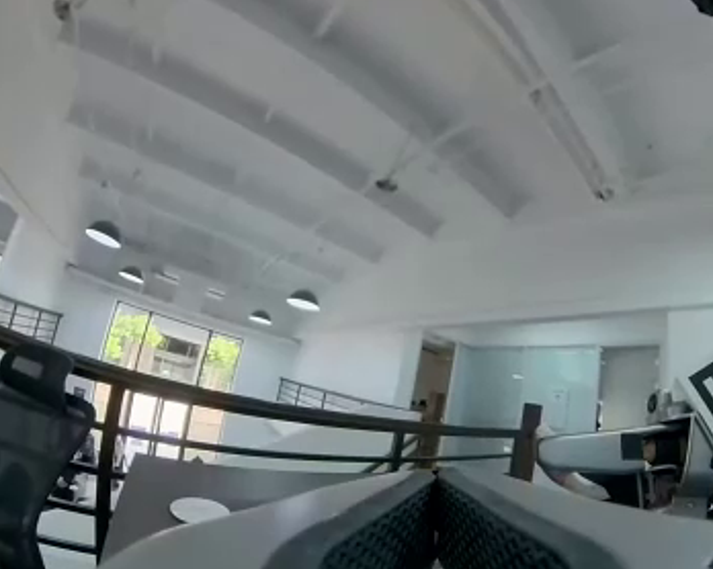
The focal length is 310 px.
Input: Please report the distance between the lens and the point at <451, 373>. [m] Roughly is fine. Reply in plain English.
Output: Looks like 5.5 m.
Input: Estimate depth: the point at <359, 234>. [m] Roughly is fine. Reply in plain English.
Output: It's about 5.7 m away.
Input: The point at <283, 89> is how far from the camera, in m? Roughly is fine. Reply in plain English.
Output: The camera is 3.2 m from the point at <283, 89>.
Input: What distance separates the point at <662, 70> from the camera, in m? Roughly is fine. Reply in plain English.
Output: About 1.4 m from the camera.
Input: What's the depth to the point at <271, 168>, in m? Roughly is fine. Reply in plain English.
Output: It's roughly 4.6 m from the lens.
Input: depth from camera for the point at <414, 209>
[m] Roughly is fine. Reply in plain English.
Output: 4.5 m from the camera.
